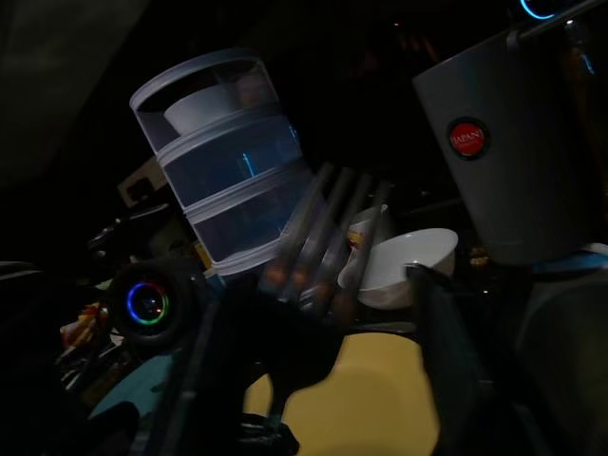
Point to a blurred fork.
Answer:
(319, 242)

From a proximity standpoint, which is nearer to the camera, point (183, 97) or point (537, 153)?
point (537, 153)

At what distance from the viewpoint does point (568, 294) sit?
392mm

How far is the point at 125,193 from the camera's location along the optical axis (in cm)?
120.1

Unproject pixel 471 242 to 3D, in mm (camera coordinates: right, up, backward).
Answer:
(234, -33, -523)

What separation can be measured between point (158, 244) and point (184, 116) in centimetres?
35.5

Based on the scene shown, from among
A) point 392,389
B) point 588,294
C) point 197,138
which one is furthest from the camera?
point 197,138

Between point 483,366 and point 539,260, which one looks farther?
point 539,260

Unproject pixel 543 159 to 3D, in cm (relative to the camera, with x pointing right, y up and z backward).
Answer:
(24.6, 6.0, -38.4)

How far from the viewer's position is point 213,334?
7.5 cm

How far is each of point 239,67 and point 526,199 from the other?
45.8 cm

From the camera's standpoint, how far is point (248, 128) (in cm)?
60.6

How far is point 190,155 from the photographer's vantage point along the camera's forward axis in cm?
58.7

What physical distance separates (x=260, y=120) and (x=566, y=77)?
411mm

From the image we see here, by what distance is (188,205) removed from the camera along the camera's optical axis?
616 millimetres

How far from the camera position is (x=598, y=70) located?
363mm

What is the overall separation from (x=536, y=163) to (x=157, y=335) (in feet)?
1.974

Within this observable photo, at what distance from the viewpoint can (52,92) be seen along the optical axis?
0.950m
